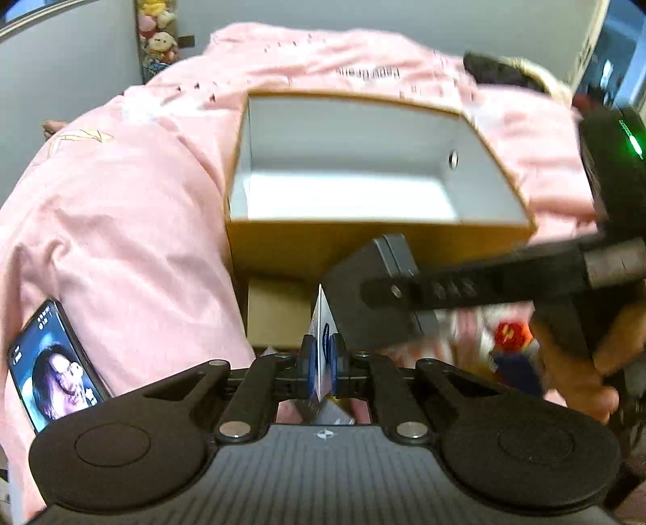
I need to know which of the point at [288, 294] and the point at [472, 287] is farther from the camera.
The point at [288, 294]

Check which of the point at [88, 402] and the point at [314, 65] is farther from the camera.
The point at [314, 65]

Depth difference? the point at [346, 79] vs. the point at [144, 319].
48.4 cm

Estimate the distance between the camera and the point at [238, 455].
5.1 cm

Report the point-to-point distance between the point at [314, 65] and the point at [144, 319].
73.0 cm

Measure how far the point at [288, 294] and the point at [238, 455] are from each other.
22.2 cm

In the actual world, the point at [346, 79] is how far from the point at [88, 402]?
78.1 cm

